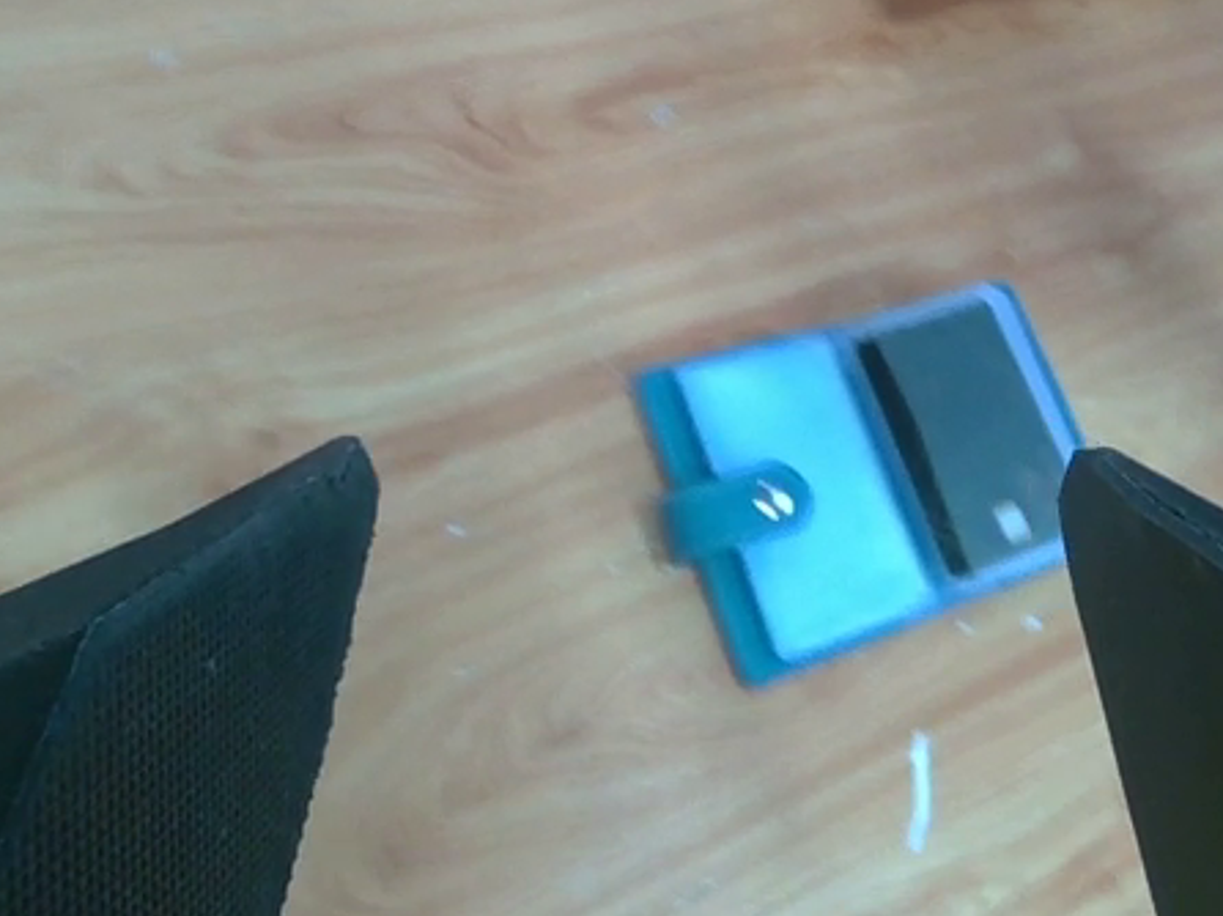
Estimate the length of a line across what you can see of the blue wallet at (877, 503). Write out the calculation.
Real size ≈ 9.9 cm
Opposite edges: (812, 334), (922, 617)
Size in the image = √((922 − 812)² + (617 − 334)²) = 304 px
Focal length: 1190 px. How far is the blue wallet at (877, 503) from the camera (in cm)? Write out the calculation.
Depth = focal length × real size ÷ size in the image = 1190 × 9.9 ÷ 304 = 38.8 cm
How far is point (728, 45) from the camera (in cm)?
45.8
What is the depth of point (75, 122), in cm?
35.3
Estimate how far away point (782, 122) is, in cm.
45.1
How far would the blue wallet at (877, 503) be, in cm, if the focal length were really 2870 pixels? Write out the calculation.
Depth = focal length × real size ÷ size in the image = 2870 × 9.9 ÷ 304 = 93.5 cm
